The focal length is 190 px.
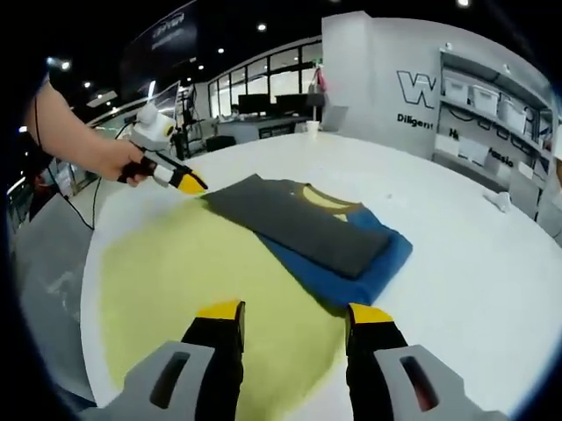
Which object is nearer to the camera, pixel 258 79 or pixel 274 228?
pixel 274 228

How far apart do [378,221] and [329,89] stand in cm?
270.2

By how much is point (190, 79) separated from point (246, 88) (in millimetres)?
2177

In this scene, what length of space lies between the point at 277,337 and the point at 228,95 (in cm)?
628.1

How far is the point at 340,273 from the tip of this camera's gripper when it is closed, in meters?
0.077

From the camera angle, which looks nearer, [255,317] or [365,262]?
[255,317]

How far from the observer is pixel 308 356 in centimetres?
12.4

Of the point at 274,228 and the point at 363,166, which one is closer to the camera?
the point at 274,228

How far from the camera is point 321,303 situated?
0.552ft

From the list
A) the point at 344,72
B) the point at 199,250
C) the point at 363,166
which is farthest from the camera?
the point at 344,72

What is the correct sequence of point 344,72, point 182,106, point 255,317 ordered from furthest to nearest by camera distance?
point 182,106
point 344,72
point 255,317

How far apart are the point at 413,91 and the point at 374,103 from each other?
0.595 meters

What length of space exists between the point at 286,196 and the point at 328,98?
8.592 feet

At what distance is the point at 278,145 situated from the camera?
748mm

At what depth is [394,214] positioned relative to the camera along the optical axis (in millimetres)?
298

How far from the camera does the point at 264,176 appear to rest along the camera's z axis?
44.4 centimetres

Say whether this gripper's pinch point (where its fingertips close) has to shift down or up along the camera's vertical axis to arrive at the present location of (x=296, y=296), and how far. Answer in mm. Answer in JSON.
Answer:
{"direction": "down", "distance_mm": 22}

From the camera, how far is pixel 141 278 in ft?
0.598

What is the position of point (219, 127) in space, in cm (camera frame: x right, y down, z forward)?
(-117.3, -148.8, 258.9)

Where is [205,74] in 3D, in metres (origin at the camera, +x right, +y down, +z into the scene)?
(-2.827, -4.774, 4.257)

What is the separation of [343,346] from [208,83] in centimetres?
704.9

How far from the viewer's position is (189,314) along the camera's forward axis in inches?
6.01

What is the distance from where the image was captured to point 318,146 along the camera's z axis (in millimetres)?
724

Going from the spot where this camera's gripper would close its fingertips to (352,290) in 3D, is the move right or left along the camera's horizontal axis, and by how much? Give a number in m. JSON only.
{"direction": "right", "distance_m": 0.050}

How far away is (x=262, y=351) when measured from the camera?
129 millimetres

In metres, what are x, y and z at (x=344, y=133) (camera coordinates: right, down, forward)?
(0.764, -1.234, 2.404)

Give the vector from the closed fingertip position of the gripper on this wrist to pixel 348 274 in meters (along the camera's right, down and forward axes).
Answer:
(0.050, 0.004, 0.062)
